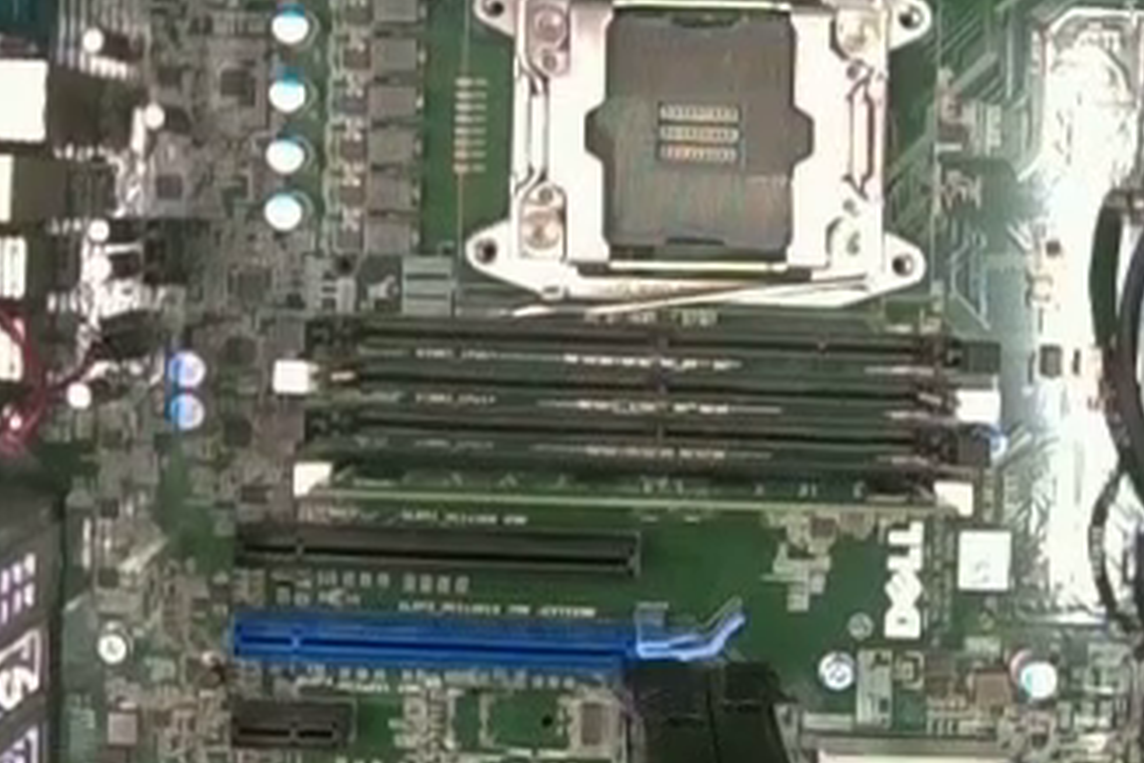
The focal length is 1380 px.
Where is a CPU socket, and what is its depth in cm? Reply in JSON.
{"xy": [697, 113], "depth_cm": 31.7}
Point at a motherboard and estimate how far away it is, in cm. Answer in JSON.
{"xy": [565, 246], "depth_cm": 31.3}
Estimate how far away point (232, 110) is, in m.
0.32
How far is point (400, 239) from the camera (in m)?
0.32
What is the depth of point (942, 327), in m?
0.32
